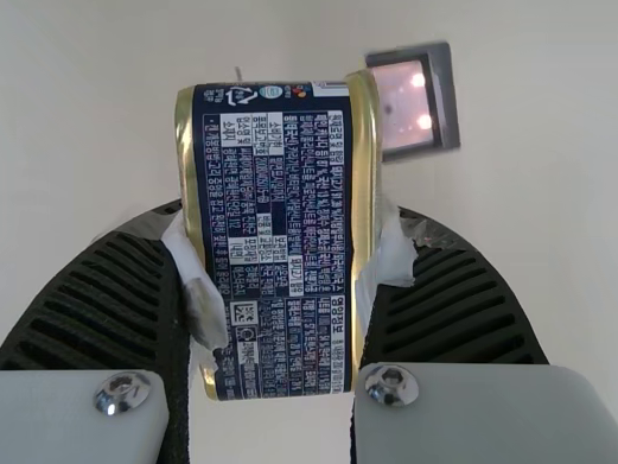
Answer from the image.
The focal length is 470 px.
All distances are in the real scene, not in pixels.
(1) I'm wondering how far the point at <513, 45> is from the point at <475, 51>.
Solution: Just about 2.5 centimetres.
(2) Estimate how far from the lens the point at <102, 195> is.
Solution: Somewhere near 22.8 centimetres.
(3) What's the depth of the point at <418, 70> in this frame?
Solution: Estimated at 25.3 centimetres.
